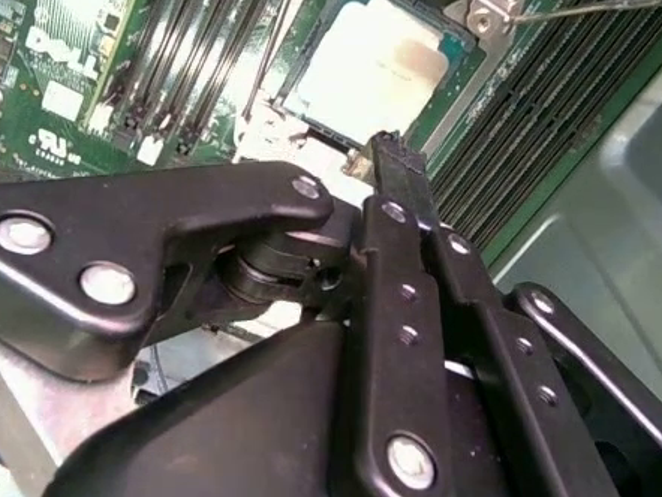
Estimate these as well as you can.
Say whether pixel (62,89) sits closer to the lens than pixel (626,357) does. (Y/N) N
Say whether pixel (505,139) sits closer to the lens than pixel (24,470) does. (Y/N) N
Say whether pixel (189,144) sits closer to the lens than pixel (184,270) does. (Y/N) N
What depth would a depth sensor at the camera report for pixel (216,17)? Reply in plain English. About 0.199 metres.
Say how far pixel (626,357) is from pixel (184,270). Reply in plain English. Around 0.140 metres, point to point.
